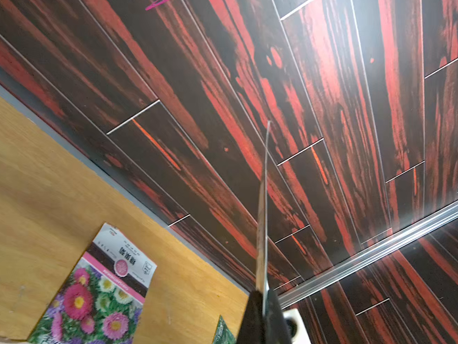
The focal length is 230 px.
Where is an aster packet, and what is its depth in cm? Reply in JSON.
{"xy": [94, 311], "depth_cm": 28.2}
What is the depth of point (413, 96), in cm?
47.8
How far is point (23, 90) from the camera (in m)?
0.328
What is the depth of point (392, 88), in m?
0.455
